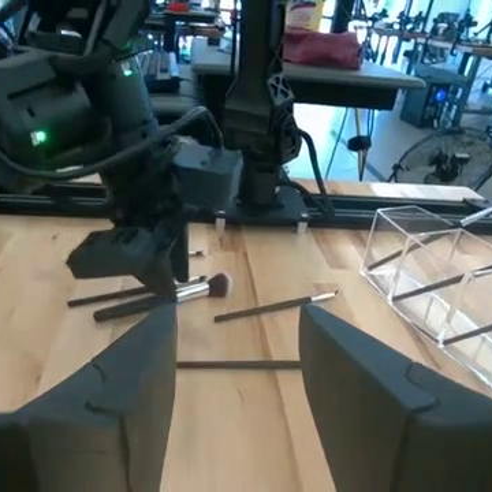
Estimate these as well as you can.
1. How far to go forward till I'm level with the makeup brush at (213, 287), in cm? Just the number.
30.6
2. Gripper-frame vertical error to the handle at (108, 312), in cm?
down: 14.3
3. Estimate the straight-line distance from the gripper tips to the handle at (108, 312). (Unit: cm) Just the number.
31.7
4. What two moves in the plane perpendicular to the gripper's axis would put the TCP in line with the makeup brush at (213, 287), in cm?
right: 0.3, down: 13.7
